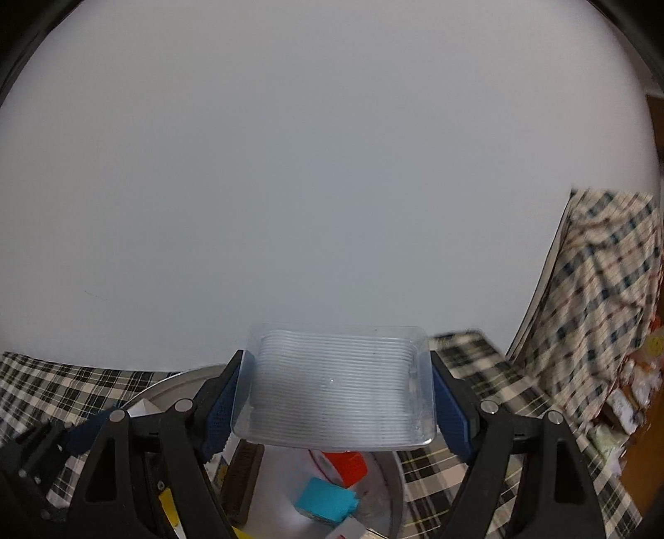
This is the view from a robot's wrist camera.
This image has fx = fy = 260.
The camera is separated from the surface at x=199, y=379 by 237 millimetres.
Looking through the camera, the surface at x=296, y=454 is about 207 millimetres away.
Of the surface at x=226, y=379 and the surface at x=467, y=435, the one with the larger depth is the surface at x=226, y=379.
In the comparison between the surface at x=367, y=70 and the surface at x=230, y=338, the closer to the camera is the surface at x=367, y=70.
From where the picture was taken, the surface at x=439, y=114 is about 244 millimetres away.
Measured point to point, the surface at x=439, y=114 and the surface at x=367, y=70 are 105 millimetres apart.
